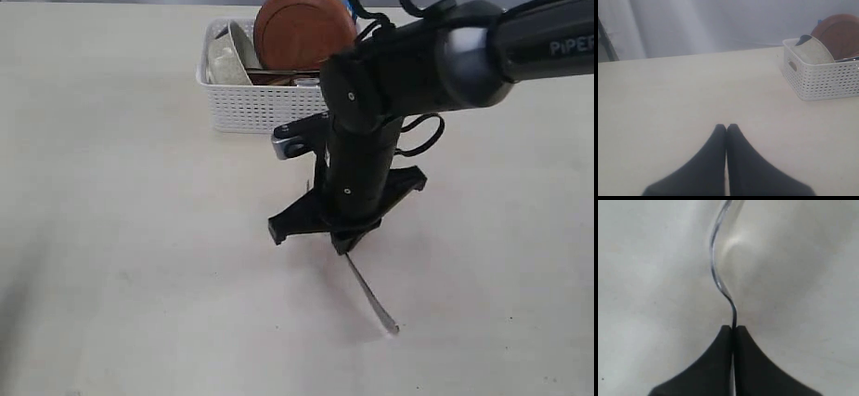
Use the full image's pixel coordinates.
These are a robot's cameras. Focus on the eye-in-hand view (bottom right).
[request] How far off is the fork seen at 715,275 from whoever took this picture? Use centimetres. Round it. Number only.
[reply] 12
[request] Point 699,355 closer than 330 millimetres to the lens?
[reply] Yes
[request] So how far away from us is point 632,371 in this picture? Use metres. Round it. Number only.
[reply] 0.15
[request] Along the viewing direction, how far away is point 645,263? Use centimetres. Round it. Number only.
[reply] 12
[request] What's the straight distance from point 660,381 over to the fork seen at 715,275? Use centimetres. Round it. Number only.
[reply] 10
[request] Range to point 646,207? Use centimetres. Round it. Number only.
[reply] 11
